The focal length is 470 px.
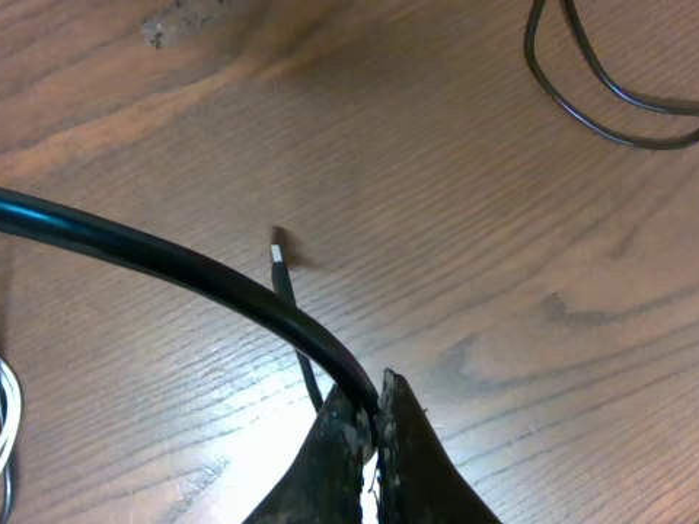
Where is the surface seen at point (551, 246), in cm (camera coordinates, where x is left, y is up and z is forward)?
(-12.0, 0.9, 27.8)

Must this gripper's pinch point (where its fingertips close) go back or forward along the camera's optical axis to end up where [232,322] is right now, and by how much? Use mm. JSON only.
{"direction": "forward", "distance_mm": 174}

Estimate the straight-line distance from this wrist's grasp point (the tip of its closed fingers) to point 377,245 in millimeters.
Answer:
181

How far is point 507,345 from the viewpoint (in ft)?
0.93

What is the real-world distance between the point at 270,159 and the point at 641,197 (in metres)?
0.22

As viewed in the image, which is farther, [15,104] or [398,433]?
[15,104]

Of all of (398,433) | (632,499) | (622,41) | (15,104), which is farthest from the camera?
(632,499)

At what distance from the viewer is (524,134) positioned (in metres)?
0.27

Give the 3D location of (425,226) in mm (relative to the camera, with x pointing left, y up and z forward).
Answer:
(-44, 20, 270)

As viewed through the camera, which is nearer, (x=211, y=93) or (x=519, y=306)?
(x=211, y=93)

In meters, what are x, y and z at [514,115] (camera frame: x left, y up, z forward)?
(-0.094, 0.083, 0.266)

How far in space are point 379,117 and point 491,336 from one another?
14.5 cm

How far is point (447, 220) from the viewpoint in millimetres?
271

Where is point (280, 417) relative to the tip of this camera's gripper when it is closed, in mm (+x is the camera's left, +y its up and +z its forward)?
(43, -57, 183)

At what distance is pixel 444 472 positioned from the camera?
0.06m

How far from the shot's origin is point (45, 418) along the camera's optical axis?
0.27m

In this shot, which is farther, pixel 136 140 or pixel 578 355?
pixel 578 355

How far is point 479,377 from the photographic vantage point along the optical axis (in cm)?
28.5

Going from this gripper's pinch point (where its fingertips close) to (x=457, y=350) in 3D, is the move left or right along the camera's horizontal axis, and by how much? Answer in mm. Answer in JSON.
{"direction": "right", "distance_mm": 63}

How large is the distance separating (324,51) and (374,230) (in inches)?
3.96

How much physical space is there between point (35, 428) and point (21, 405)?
0.01 m

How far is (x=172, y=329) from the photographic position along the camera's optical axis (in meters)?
0.27

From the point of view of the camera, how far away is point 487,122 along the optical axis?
0.27 m

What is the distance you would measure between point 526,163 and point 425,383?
0.14 meters

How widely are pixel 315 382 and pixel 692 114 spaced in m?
0.27

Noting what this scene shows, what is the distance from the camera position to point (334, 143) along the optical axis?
260mm

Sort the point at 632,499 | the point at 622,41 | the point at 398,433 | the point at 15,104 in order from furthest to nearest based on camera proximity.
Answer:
the point at 632,499, the point at 622,41, the point at 15,104, the point at 398,433
